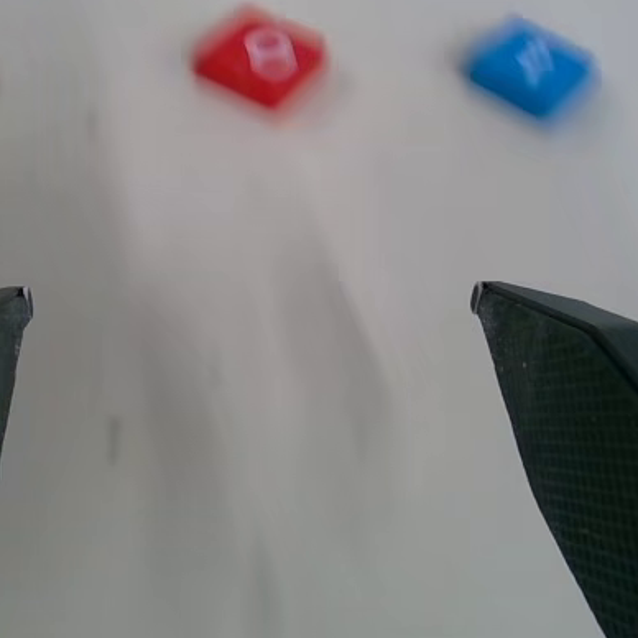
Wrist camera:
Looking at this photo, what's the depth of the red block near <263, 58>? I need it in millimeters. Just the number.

201

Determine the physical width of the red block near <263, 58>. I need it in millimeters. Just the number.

37

